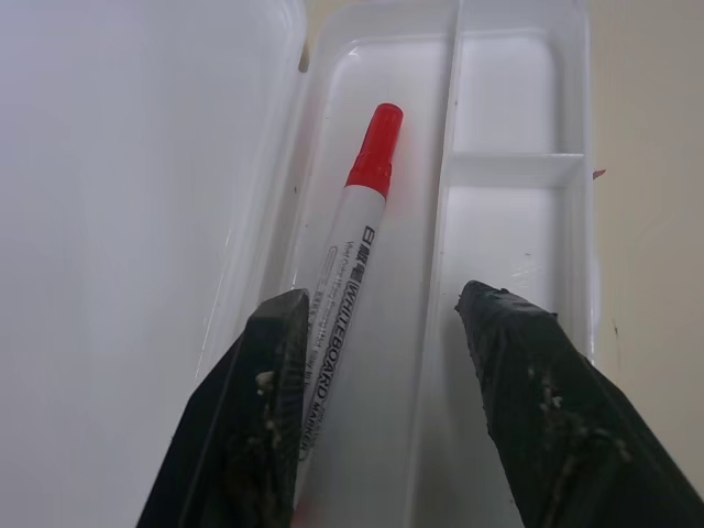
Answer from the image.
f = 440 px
1. Tell me the distance between the camera and the point at (565, 54).
Options: 30.2 centimeters | 13.8 centimeters
13.8 centimeters
2. Check: the slim red-capped white marker @ (350, 248) nearer than 6 centimeters to camera?
Options: Yes | No
No
3. Please give distance of the slim red-capped white marker @ (350, 248) from the point at (565, 54).
Options: 9.4 centimeters | 17.0 centimeters | 2.9 centimeters | 5.2 centimeters
9.4 centimeters
4. Range to the point at (603, 165)?
Options: 12.5 centimeters | 3.1 centimeters | 6.3 centimeters
12.5 centimeters
5. Is the point at (538, 389) nearer to the camera than the point at (589, 226), or the other way round?
Options: the point at (589, 226) | the point at (538, 389)
the point at (538, 389)
6. what depth is the point at (320, 279) at
Options: 7.3 centimeters | 12.4 centimeters | 4.4 centimeters
12.4 centimeters
7. What's the range from the camera to the point at (288, 219)?
Options: 13.4 centimeters | 6.2 centimeters
13.4 centimeters
